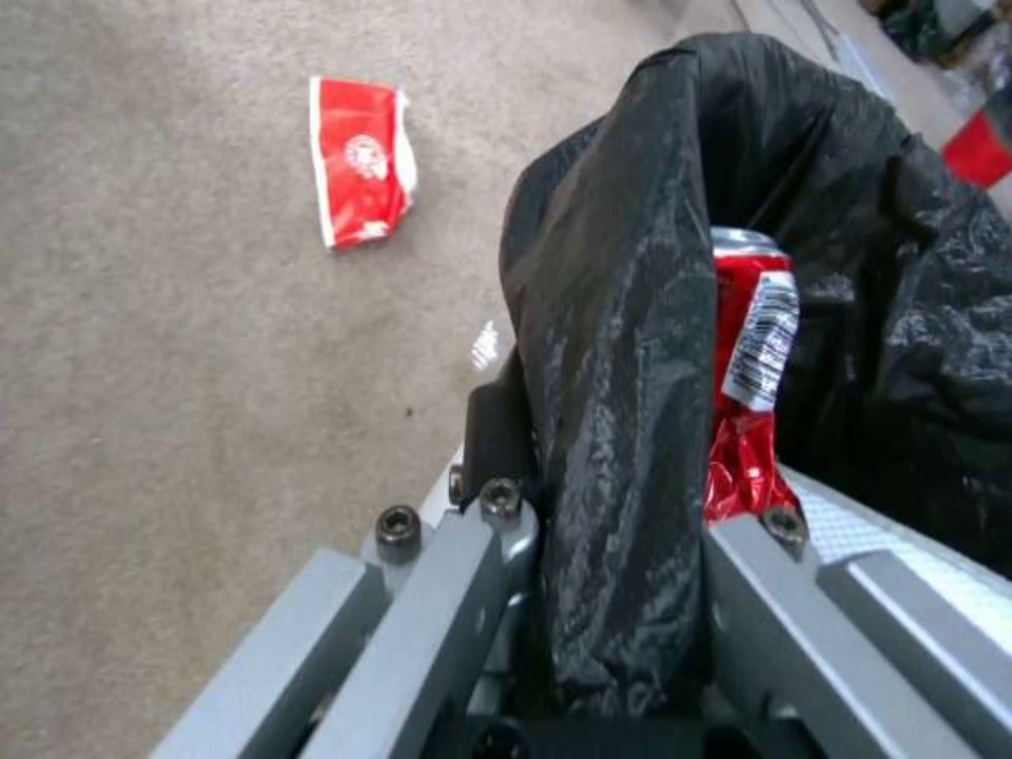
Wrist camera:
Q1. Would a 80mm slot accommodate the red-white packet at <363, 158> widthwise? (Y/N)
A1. N

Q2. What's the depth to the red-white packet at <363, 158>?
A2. ~51.2cm

